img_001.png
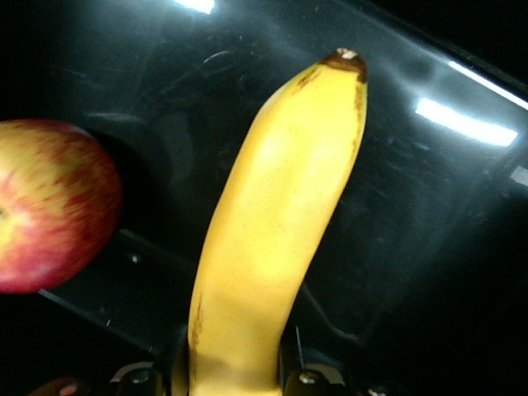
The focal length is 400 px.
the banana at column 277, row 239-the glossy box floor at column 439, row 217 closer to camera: The banana.
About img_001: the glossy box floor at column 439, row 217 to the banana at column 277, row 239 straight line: 10.7 cm.
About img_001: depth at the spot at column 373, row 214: 19.4 cm.
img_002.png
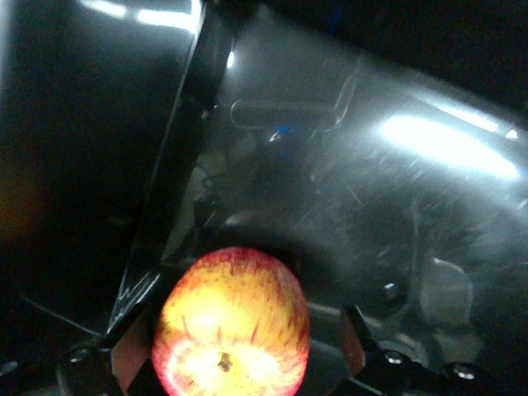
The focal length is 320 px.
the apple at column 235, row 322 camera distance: 13.0 cm.
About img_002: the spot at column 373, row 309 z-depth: 19.1 cm.
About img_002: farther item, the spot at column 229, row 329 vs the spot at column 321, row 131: The spot at column 321, row 131.
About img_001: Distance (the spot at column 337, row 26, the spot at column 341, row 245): 10.2 cm.
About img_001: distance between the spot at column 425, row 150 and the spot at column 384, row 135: 2.0 cm.
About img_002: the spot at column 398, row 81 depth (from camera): 15.8 cm.
